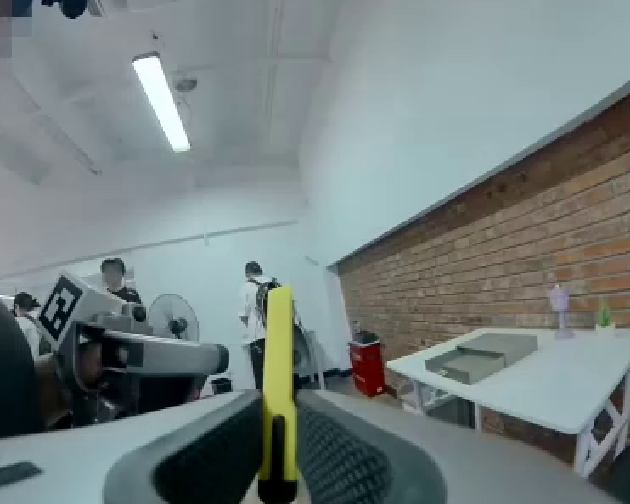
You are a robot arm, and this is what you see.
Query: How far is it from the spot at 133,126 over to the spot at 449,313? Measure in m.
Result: 3.39 m
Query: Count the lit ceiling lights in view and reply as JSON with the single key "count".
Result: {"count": 1}
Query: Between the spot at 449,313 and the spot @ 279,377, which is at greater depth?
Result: The spot at 449,313
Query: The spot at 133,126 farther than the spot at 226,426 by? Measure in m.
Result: 2.18 m
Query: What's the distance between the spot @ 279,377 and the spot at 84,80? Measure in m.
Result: 2.74 m
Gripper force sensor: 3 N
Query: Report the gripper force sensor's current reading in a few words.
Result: 3 N
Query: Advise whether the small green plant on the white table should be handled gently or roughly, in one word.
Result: Gently
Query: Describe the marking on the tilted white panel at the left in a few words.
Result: Black-and-white square fiducial marker
